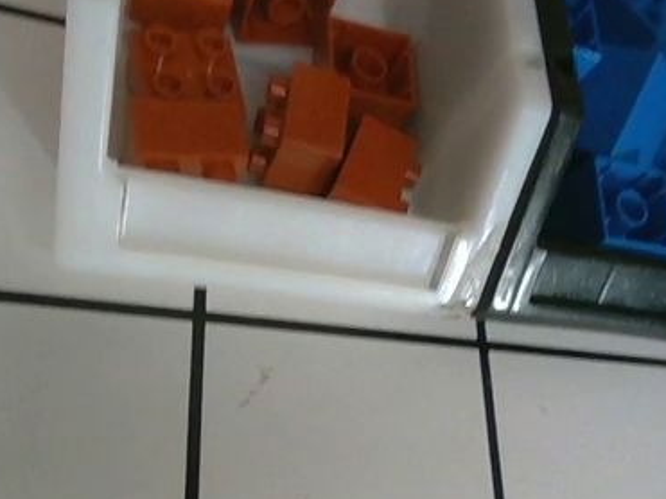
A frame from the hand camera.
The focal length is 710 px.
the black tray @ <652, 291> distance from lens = 23.4cm
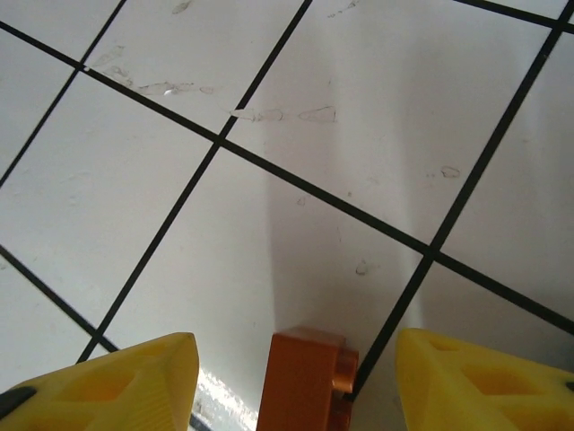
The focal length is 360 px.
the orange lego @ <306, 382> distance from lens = 9.9cm
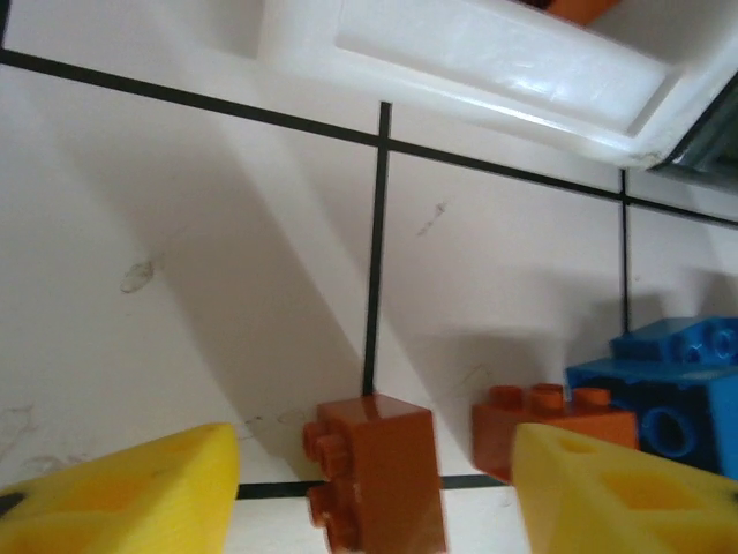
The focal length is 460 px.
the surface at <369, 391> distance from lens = 12.9cm
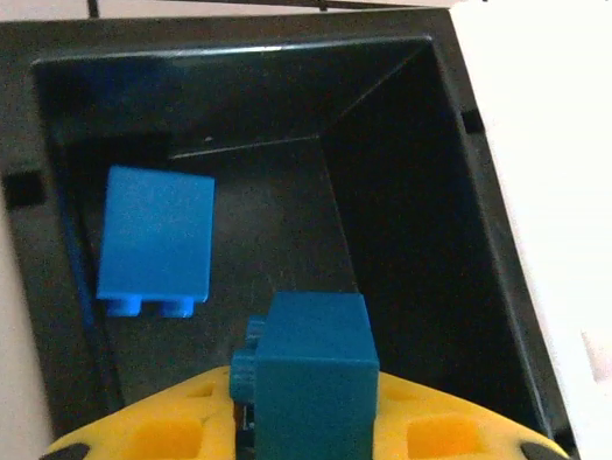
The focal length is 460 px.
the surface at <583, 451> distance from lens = 12.7cm
